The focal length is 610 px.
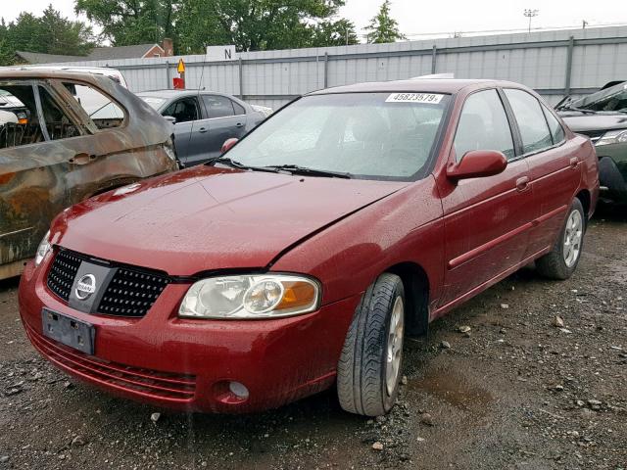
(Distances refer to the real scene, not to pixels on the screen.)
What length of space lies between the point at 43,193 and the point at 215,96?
206 inches

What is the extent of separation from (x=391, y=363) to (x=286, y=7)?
5133cm

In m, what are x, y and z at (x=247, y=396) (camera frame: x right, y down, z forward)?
(-0.24, 0.59, 2.23)

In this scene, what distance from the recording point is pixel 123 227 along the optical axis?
100 inches

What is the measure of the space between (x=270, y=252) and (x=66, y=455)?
3.90 feet

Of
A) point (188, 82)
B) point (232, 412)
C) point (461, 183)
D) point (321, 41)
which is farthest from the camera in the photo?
point (321, 41)

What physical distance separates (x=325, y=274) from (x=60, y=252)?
3.98ft

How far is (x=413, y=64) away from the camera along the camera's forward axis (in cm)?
1475

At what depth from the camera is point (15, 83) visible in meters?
4.61

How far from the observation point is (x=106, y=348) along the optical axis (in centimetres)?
228

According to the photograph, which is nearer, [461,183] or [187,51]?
[461,183]

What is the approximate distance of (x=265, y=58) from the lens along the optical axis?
57.4 ft

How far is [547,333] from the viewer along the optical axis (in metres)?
3.75

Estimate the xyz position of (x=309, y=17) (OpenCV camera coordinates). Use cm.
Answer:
(-37, -1828, 5094)

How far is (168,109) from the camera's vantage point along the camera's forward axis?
863 centimetres

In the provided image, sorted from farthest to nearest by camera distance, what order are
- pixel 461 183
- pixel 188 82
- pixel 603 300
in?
pixel 188 82 > pixel 603 300 > pixel 461 183

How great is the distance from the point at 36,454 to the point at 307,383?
1149 millimetres

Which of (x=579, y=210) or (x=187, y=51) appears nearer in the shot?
(x=579, y=210)

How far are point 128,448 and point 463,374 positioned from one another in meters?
1.71

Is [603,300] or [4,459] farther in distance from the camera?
[603,300]

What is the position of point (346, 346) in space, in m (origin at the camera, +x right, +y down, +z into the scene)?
(0.13, 0.45, 2.45)

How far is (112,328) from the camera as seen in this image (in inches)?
89.0

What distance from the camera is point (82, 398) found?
2914 mm
